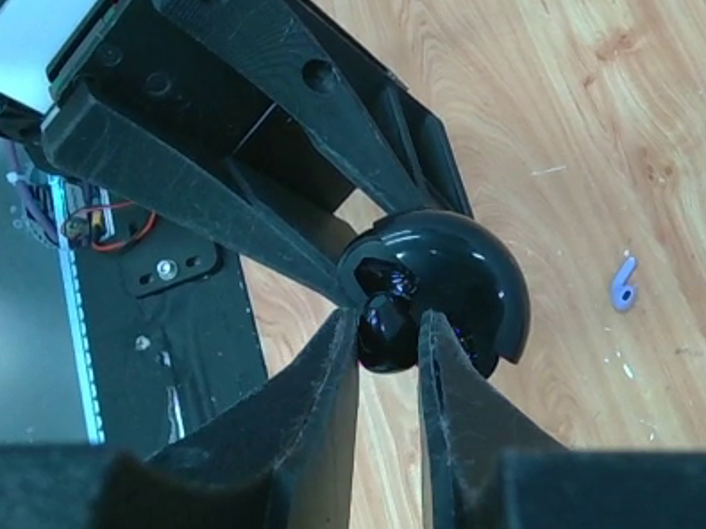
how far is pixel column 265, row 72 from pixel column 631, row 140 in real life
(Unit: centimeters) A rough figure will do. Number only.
31
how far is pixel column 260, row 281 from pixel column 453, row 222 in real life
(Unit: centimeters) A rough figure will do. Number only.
32
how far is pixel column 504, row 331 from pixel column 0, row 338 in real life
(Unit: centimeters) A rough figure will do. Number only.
46
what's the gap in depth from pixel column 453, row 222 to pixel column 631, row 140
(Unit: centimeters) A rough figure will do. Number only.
26
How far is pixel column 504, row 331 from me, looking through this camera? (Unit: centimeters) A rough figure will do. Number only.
16
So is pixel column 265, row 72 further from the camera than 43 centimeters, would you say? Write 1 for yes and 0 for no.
0
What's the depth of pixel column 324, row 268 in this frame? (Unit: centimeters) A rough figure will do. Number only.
19
